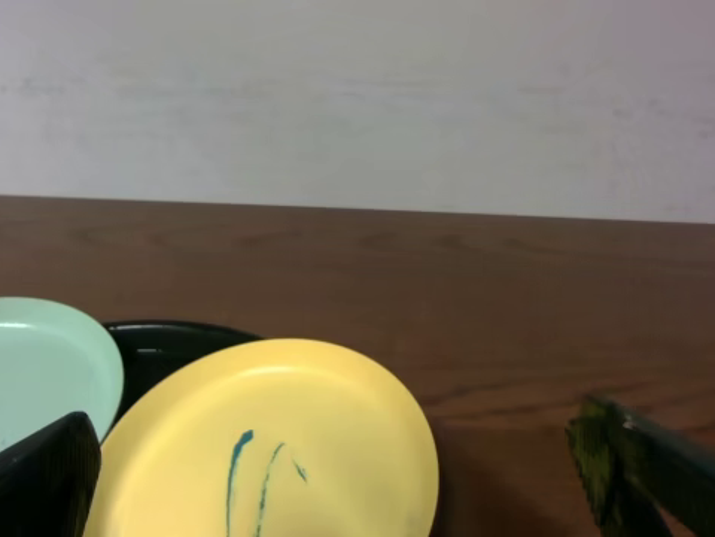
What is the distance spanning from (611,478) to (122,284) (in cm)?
45.0

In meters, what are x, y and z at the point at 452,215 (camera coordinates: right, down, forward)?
(0.116, -0.066, 0.612)

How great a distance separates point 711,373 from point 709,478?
1.259 feet

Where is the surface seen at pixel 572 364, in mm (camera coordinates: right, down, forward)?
(163, 73, 380)

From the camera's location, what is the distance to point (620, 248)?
0.551 metres

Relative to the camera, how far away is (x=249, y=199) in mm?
609

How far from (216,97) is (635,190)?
512 millimetres

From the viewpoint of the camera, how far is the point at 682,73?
0.541m

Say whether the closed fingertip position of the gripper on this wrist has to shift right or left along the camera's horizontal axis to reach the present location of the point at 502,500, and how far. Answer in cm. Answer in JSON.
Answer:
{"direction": "right", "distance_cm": 8.8}

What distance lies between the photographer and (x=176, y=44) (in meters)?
0.522

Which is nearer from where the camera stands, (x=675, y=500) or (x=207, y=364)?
(x=675, y=500)

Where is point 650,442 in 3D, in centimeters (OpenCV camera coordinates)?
(4.5, 2.7, 7.7)

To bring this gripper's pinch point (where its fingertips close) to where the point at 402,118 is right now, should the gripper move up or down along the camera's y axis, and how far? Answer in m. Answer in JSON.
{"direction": "up", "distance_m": 0.206}

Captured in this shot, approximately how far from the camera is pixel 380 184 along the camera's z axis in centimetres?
59.7

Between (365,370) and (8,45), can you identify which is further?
(8,45)

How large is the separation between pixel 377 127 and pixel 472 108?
109mm

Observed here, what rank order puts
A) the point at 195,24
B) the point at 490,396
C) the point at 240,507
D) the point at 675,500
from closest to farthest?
the point at 675,500
the point at 240,507
the point at 490,396
the point at 195,24

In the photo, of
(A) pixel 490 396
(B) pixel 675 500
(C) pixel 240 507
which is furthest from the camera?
(A) pixel 490 396

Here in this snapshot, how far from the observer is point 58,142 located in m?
0.578

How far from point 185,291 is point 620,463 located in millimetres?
413

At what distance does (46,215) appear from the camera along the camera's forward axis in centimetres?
57.0

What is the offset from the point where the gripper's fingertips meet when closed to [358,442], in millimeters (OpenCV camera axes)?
(7, 64, 181)

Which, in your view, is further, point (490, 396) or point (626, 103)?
point (626, 103)

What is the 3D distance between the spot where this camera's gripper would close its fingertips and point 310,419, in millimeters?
204

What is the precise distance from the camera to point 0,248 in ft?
1.629

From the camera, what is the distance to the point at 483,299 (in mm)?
454

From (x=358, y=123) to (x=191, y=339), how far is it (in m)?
0.327
